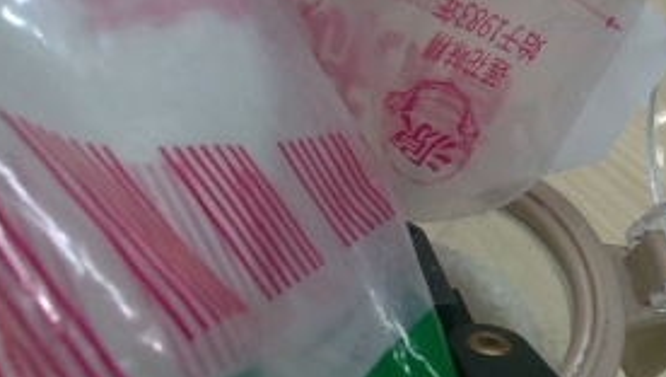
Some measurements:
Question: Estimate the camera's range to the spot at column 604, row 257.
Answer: 119 mm

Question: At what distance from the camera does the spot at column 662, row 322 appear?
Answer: 115 mm

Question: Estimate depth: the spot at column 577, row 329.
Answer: 113 mm

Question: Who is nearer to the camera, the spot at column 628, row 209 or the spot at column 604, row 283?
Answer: the spot at column 604, row 283

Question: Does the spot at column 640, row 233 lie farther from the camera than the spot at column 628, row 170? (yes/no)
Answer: no

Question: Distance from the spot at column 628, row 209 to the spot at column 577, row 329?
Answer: 141 mm

